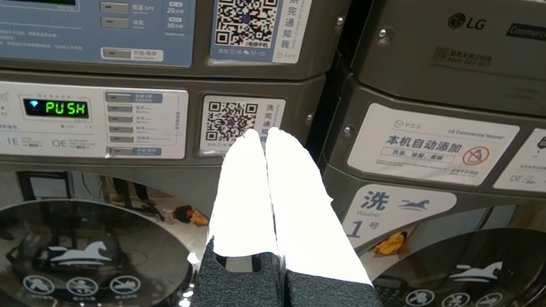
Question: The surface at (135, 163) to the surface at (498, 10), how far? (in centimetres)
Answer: 43.7cm

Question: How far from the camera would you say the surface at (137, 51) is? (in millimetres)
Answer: 418mm

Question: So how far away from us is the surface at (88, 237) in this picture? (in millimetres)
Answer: 621mm

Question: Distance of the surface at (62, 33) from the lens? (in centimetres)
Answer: 39.0cm

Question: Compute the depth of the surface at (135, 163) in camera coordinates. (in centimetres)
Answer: 51.6cm

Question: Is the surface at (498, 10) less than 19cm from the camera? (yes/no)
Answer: No

